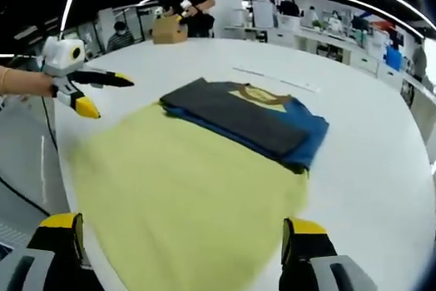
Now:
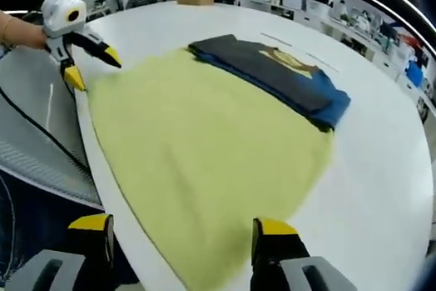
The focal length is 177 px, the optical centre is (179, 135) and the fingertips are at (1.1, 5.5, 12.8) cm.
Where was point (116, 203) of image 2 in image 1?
[102, 266]
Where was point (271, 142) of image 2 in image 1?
[240, 199]
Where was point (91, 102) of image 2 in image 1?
[73, 172]
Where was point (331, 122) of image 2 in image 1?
[306, 161]
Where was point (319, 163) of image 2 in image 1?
[293, 206]
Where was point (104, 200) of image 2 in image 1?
[91, 262]
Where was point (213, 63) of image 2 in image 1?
[183, 117]
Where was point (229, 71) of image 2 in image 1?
[199, 124]
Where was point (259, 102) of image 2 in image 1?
[230, 154]
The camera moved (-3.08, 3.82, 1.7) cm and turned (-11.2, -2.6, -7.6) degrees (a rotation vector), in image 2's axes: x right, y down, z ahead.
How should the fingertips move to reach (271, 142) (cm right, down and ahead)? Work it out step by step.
Same point in image 1: (240, 199)
Lens distortion: too large to triangulate
Depth by eye ~ 17.9 cm
Right of the camera ~ 10.3 cm
Down from the camera ~ 0.7 cm
From the fingertips = (right, down, depth) - fingertips = (10.3, 0.7, 17.9) - (1.1, 5.5, 12.8) = (9.2, -4.8, 5.1) cm
Is that point where the fingertips would close? no
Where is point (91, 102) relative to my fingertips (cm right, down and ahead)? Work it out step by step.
Same point in image 1: (73, 172)
Lens distortion: too large to triangulate
Depth by eye ~ 26.4 cm
Right of the camera ~ -14.5 cm
Down from the camera ~ -5.6 cm
From the fingertips = (right, down, depth) - fingertips = (-14.5, -5.6, 26.4) - (1.1, 5.5, 12.8) = (-15.6, -11.1, 13.6) cm
Is that point where the fingertips would close? no
